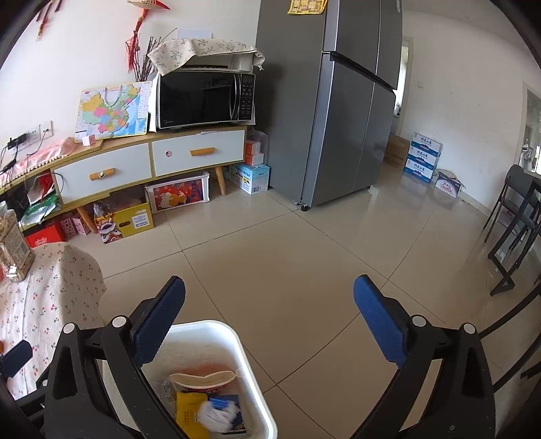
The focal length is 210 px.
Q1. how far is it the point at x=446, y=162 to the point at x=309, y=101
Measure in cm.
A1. About 241.1 cm

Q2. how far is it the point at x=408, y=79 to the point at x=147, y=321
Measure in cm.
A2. About 342.6 cm

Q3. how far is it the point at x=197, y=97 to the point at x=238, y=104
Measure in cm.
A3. About 20.3 cm

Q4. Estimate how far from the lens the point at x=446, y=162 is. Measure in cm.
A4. About 193.4 cm

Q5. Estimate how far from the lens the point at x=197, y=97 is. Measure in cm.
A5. About 72.0 cm

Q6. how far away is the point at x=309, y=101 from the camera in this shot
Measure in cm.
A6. About 82.3 cm

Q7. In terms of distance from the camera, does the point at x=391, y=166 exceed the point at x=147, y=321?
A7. Yes

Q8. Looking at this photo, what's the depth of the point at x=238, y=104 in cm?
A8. About 84.5 cm

